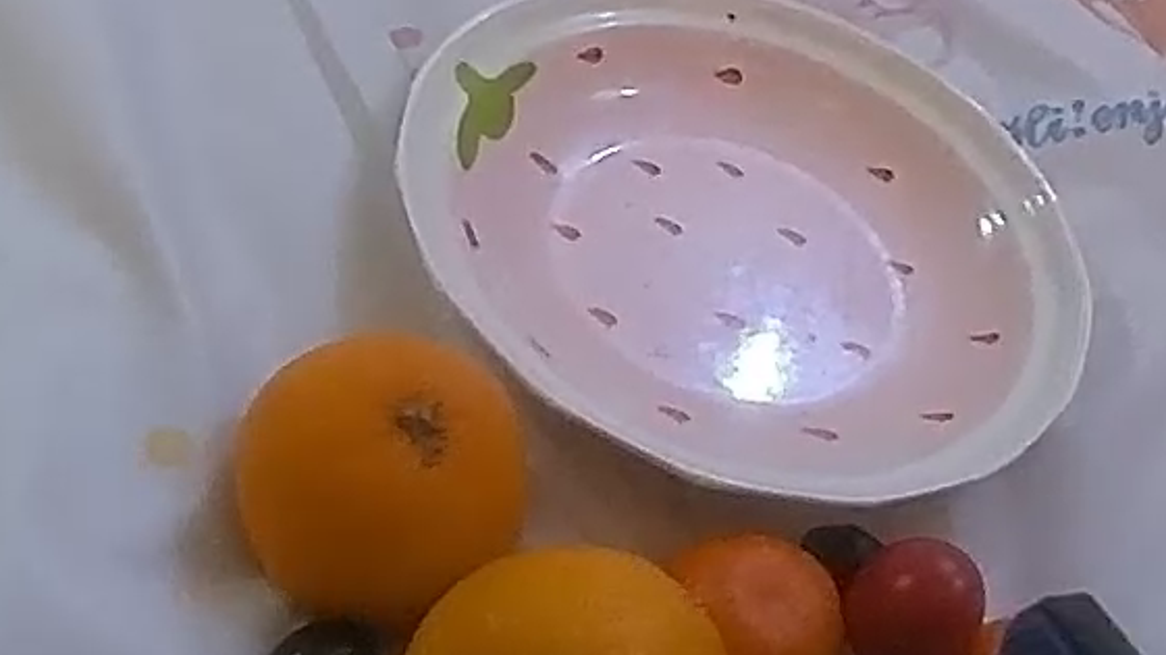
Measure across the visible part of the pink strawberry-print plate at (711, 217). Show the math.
True size ≈ 19.7 cm
Edges: (417, 75), (1066, 400)
Size in the image = sqrt((1066 - 417)^2 + (400 - 75)^2) = 726 px
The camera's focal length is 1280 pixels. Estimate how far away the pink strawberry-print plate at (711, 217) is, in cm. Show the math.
Distance = focal length * true size / size in the image = 1280 * 19.7 / 726 = 34.7 cm
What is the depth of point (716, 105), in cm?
40.1
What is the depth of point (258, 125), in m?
0.35
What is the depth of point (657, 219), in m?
0.37
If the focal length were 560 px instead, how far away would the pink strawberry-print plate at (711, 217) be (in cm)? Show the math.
Distance = focal length * true size / size in the image = 560 * 19.7 / 726 = 15.2 cm
